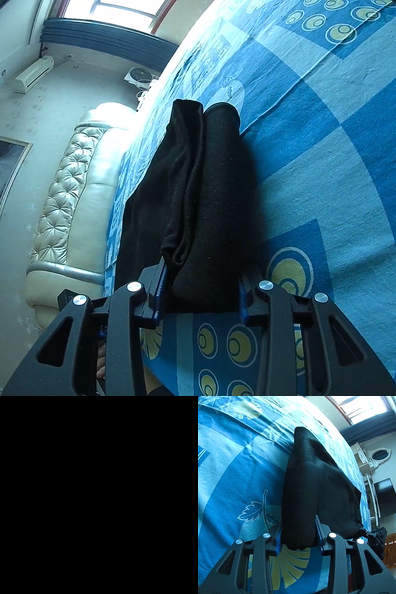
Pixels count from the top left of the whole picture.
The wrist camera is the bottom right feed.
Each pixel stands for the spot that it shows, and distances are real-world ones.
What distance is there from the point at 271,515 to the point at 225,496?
68 mm

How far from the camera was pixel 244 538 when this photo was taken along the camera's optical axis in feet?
0.30

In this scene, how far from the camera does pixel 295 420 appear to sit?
10.85 inches

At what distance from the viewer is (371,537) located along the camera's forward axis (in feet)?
0.61

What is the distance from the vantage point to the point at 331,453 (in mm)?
401

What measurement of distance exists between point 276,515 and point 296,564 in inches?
3.54

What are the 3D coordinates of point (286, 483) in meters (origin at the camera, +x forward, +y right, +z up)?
(0.112, -0.012, 0.014)

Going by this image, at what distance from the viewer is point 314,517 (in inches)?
4.05

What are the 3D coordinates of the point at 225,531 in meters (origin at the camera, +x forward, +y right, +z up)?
(0.078, -0.082, -0.041)

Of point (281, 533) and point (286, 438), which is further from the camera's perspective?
point (286, 438)

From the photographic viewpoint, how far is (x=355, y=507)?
0.796ft

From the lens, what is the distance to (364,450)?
2228 millimetres

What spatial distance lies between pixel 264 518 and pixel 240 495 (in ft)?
0.14

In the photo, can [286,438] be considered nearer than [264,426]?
No

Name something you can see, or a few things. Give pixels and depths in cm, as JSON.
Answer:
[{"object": "black pants", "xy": [315, 487], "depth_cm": 11.8}, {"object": "bed", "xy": [224, 472], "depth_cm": 9.4}]

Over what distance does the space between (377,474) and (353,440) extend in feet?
4.57

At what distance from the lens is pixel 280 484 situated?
15.2 centimetres

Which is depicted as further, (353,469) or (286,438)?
(353,469)
